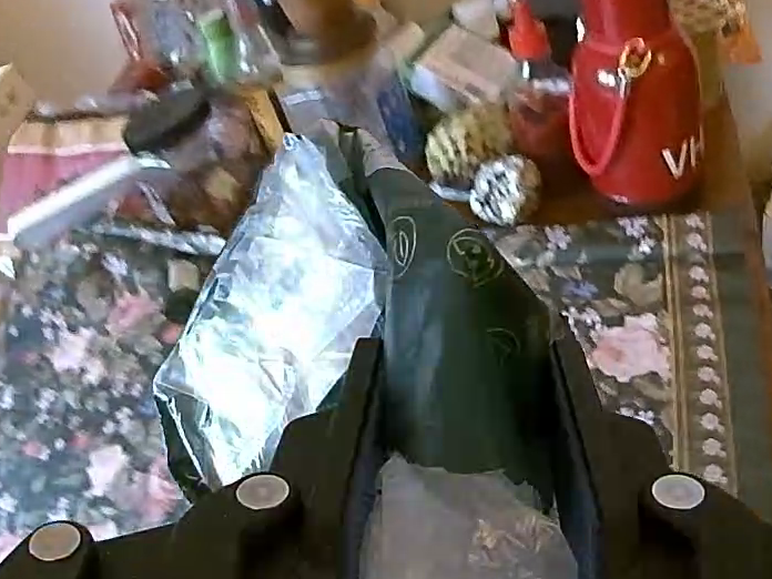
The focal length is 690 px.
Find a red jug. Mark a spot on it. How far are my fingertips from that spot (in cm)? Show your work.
Where the fingertips would meet: pixel (462, 382), depth ≈ 12.9 cm
Red jug: pixel (635, 73), depth ≈ 44.9 cm
Forward = object depth − fingertip depth = 44.9 − 12.9 = 32.0 cm
Right of the fingertips ≈ 12.0 cm
Down from the fingertips ≈ -11.8 cm
Distance = √(forward² + right² + down²) = √(32.0² + 12.0² + (-11.8)²) = 36.2 cm
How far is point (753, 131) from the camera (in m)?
0.860
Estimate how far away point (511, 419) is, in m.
0.097
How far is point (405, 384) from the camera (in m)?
0.101
